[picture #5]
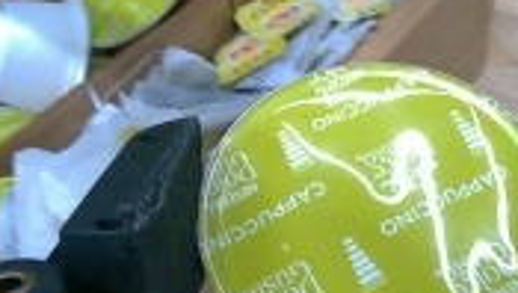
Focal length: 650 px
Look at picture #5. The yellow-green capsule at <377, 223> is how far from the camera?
80 mm
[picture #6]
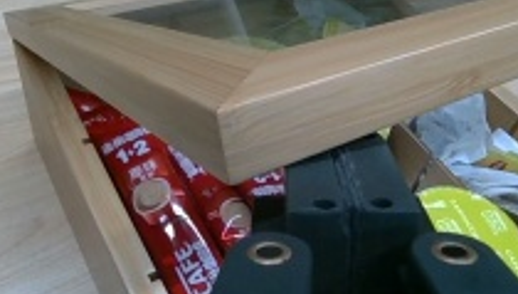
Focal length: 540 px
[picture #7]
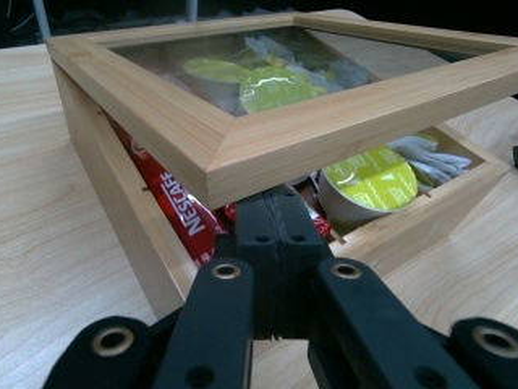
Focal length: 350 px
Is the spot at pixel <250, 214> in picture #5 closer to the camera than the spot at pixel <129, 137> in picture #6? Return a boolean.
true
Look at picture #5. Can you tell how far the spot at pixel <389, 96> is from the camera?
91 mm
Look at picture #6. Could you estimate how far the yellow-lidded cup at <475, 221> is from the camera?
209 mm
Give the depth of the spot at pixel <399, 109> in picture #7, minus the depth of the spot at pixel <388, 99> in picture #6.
25 mm
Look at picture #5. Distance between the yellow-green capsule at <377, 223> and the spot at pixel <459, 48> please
199 mm
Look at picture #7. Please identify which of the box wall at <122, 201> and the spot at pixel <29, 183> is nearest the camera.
the box wall at <122, 201>
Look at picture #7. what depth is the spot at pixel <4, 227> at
219 mm
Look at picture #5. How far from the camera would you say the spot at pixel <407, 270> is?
76 mm
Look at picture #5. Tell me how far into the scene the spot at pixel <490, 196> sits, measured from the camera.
79 mm
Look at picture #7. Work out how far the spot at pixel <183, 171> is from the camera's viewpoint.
90 mm
